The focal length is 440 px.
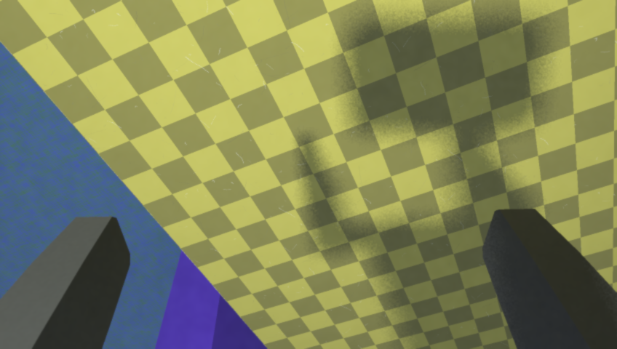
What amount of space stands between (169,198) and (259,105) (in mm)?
125

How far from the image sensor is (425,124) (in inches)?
13.66

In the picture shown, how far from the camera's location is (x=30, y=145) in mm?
1257

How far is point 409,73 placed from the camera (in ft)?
1.050

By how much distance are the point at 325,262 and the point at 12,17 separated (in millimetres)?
325

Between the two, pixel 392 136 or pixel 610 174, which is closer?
pixel 392 136

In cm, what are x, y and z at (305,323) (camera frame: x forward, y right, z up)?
(50.0, -0.3, -17.1)

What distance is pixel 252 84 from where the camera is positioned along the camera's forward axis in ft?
1.055

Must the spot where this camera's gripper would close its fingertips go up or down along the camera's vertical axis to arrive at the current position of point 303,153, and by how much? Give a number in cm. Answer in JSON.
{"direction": "up", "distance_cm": 2.9}

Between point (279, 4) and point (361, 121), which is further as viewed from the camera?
point (361, 121)

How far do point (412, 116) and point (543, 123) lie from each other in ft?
0.354

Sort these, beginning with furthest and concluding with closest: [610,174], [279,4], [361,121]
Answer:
1. [610,174]
2. [361,121]
3. [279,4]

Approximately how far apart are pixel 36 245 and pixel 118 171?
1.394 meters

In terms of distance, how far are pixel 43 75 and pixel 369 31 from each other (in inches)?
9.22

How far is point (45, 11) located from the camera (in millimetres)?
286

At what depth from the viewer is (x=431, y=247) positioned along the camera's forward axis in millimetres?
432

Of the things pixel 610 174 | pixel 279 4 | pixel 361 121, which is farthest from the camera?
pixel 610 174

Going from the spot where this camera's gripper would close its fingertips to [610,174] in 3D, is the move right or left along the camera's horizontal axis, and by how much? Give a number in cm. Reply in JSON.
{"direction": "right", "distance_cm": 26.7}

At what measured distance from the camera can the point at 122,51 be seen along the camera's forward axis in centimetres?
30.3

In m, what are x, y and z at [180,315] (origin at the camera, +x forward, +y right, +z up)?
(1.149, -0.337, -0.371)

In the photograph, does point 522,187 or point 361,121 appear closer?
point 361,121

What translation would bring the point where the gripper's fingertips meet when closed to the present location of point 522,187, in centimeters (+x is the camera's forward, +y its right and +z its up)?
(30.4, 19.2, 0.0)

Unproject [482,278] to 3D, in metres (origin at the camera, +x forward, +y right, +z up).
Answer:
(0.463, 0.185, -0.110)

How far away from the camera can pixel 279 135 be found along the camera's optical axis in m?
0.349

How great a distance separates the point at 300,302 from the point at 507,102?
0.956 feet

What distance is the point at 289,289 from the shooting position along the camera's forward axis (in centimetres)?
46.4

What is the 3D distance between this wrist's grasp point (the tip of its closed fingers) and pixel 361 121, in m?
0.266
